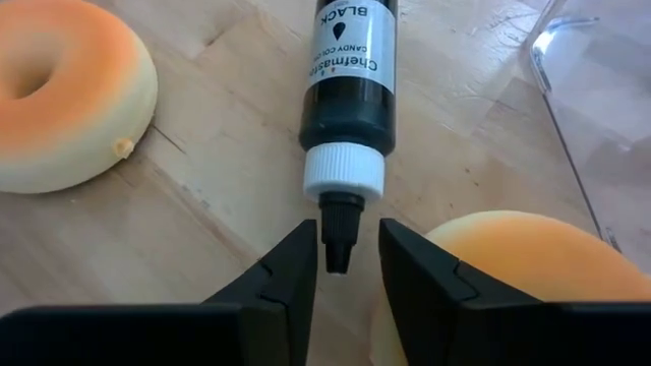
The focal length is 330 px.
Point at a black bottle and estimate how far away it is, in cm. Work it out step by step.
Pixel: (347, 137)
Endpoints: (300, 135), (395, 137)
Size in the image = √((395 - 300)² + (137 - 135)²) = 95 px
Real size ≈ 3.2 cm
Depth = focal length · real size / size in the image = 330 · 3.2 / 95 = 11.1 cm
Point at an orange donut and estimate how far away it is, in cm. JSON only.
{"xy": [79, 84], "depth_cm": 11.7}
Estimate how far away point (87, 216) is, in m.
0.129
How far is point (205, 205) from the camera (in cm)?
13.1
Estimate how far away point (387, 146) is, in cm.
11.4
